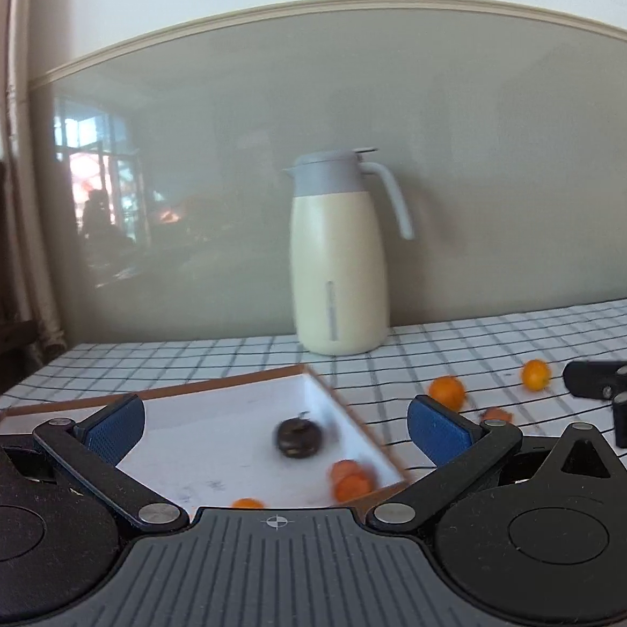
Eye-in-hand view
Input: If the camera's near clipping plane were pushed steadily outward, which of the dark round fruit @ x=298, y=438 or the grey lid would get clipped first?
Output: the dark round fruit
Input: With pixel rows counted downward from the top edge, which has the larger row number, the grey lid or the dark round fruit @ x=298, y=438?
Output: the dark round fruit
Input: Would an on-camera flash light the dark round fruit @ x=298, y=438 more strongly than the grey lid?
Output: yes
